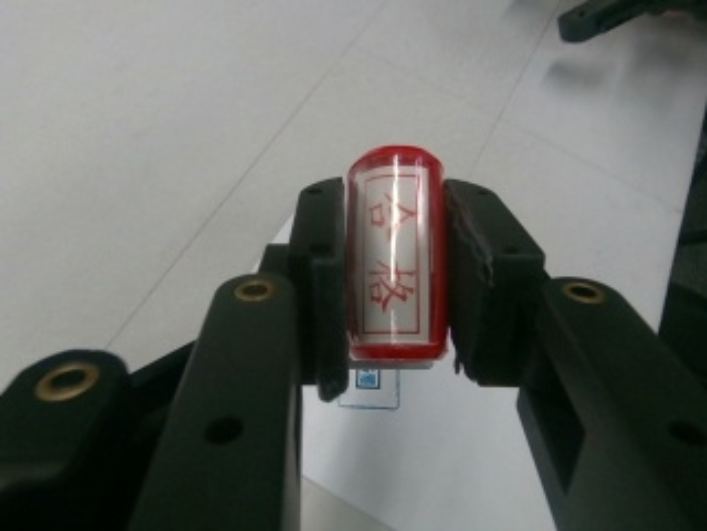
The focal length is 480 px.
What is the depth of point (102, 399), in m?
0.058
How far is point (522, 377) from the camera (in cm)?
8.8
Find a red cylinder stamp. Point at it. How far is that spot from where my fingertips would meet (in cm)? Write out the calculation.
Where the fingertips would meet: pixel (381, 244), depth ≈ 10.8 cm
Red cylinder stamp: pixel (394, 266), depth ≈ 10.3 cm
Ahead = object depth - fingertip depth = 10.3 - 10.8 = -0.5 cm
Right of the fingertips ≈ 0.3 cm
Down from the fingertips ≈ 0.5 cm
Straight-line distance = √(ahead² + right² + down²) = √((-0.5)² + 0.3² + 0.5²) = 0.8 cm
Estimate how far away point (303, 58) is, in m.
0.256
